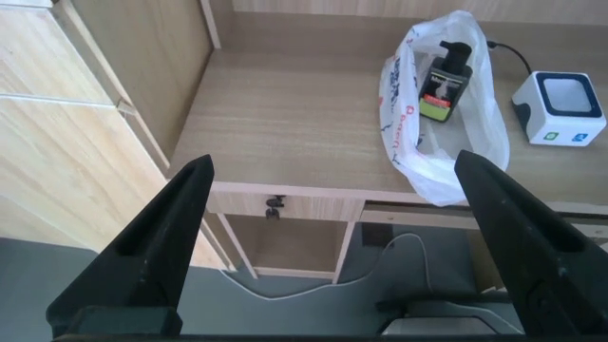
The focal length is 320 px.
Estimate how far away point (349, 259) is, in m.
1.137
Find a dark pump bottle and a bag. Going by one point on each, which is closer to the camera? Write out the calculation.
Dark pump bottle: at (450, 72), depth ~ 47.7 cm
Bag: at (421, 160), depth ~ 40.9 cm
Comparison: 40.9 < 47.7
Answer: bag
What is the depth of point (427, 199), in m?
0.449
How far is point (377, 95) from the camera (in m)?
0.589
